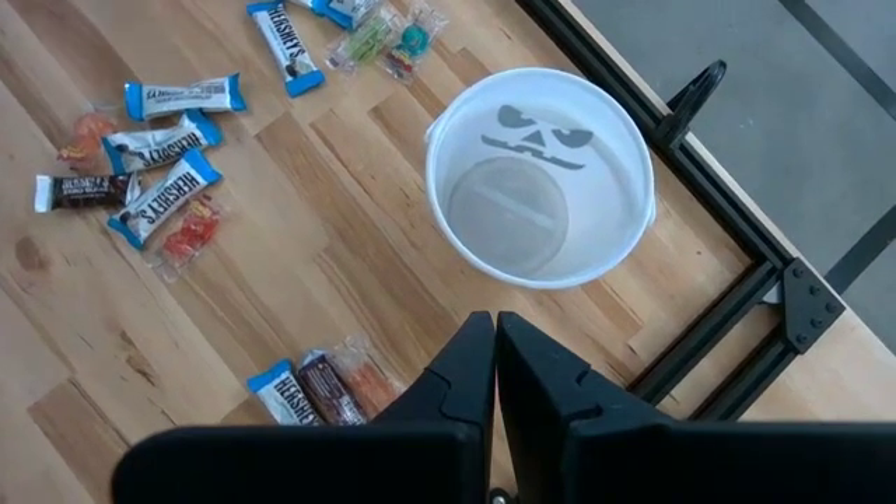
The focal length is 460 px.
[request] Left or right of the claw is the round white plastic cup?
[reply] right
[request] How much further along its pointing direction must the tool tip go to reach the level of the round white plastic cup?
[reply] 30.3 centimetres
